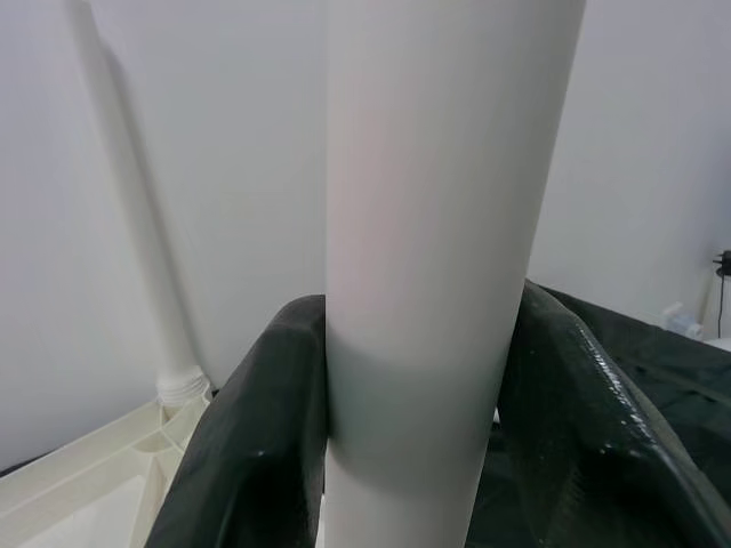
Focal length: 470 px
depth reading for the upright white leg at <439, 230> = 6.1 cm
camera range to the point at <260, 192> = 48.2 cm
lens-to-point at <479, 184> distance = 6.0 cm
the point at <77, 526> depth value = 36.7 cm
